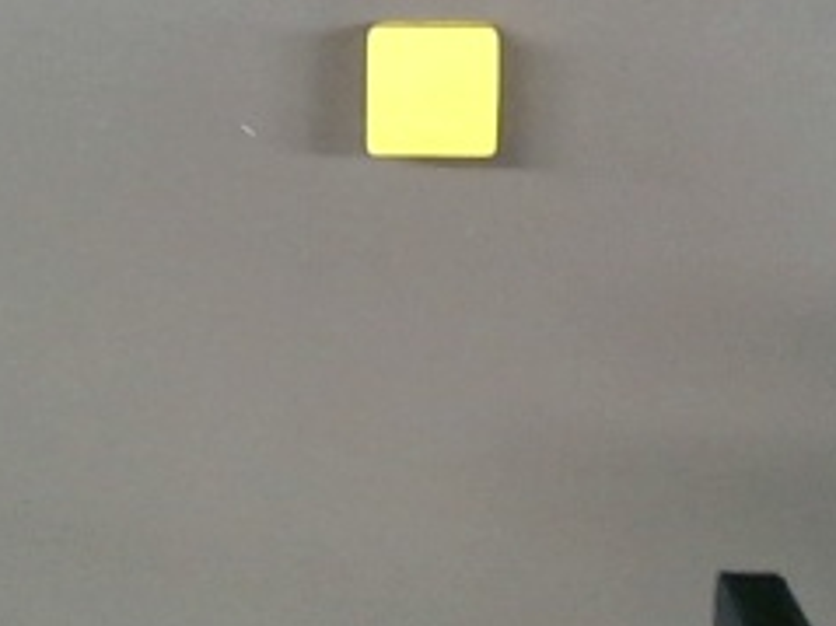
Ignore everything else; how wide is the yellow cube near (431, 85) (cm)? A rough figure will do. 5 cm, roughly.
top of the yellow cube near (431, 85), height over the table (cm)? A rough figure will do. Its top is 5 cm up.
